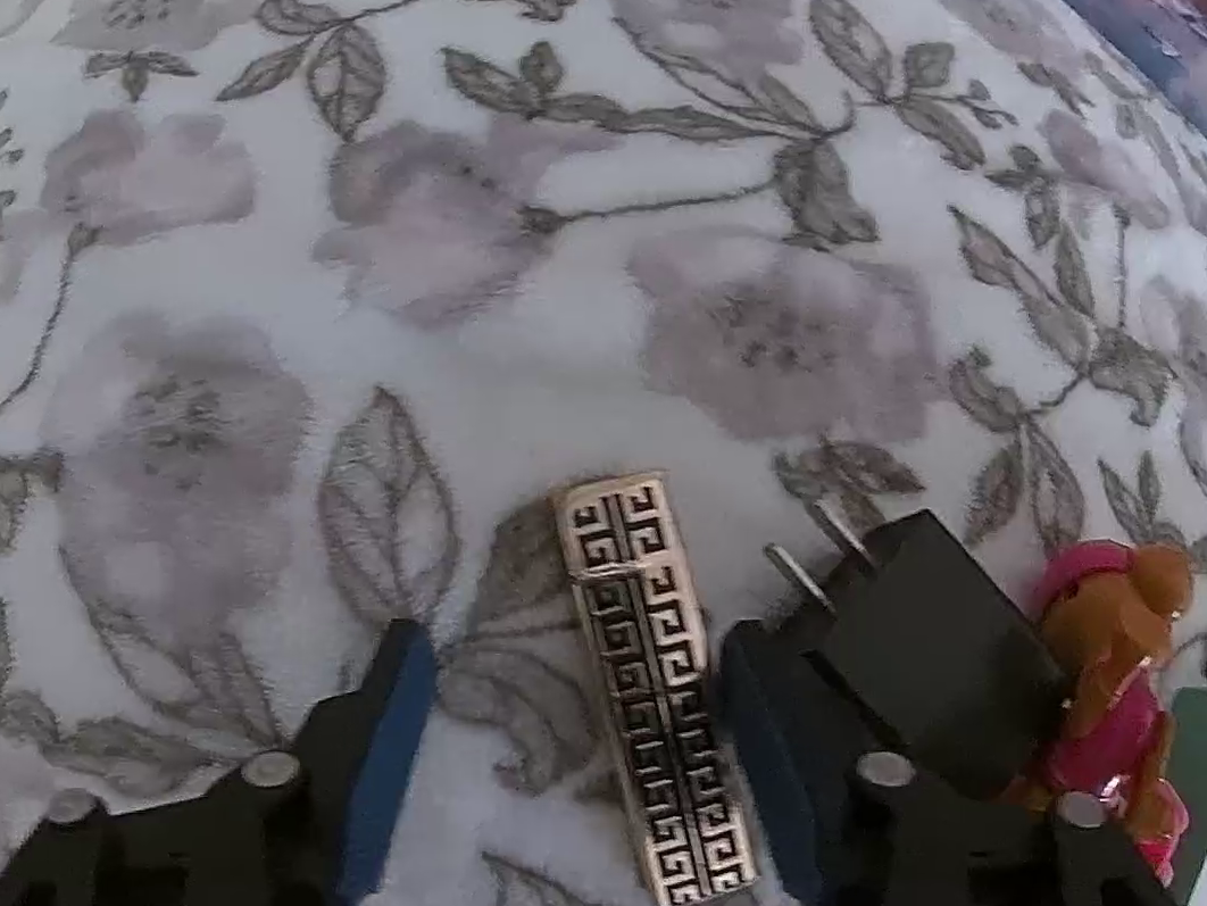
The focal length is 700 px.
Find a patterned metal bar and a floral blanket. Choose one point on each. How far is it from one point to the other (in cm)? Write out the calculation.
Patterned metal bar: at (626, 557), depth: about 12.0 cm
Floral blanket: at (348, 135), depth: about 14.9 cm
Offset in the image plane: about 11.3 cm
Depth offset = 14.9 - 12.0 = 2.9 cm
Distance = sqrt(offset in the image plane^2 + depth offset^2) = sqrt(11.3^2 + 2.9^2) = 11.7 cm
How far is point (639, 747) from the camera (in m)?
0.11
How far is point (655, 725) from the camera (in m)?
0.12
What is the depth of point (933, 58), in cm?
18.1
